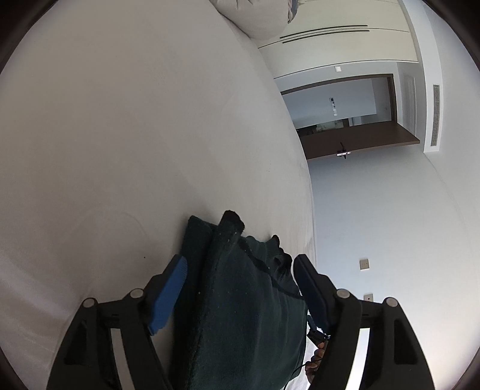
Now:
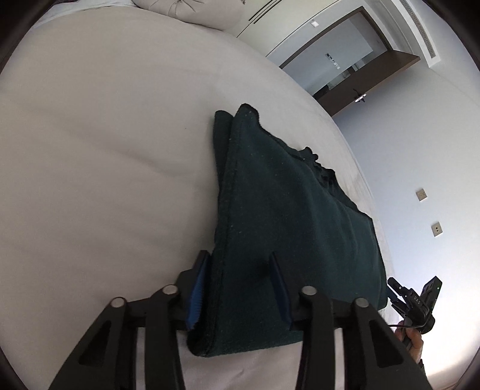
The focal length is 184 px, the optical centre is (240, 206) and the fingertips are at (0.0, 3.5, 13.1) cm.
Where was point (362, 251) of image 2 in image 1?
[288, 346]
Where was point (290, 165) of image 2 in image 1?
[253, 293]
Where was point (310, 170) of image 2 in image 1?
[268, 277]
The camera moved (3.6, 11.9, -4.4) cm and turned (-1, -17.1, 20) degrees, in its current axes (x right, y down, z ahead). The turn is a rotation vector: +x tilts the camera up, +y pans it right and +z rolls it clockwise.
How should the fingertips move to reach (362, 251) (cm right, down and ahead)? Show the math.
In image 1: (288, 346)
Lens distortion: too large to triangulate
Estimated depth: about 26.7 cm
Right of the camera: about 21.8 cm
Down from the camera: about 8.0 cm
From the fingertips = (right, down, depth) - fingertips = (21.8, 8.0, 26.7) - (0.0, 3.5, 13.1) = (21.8, 4.5, 13.6) cm
Between the fingers? no
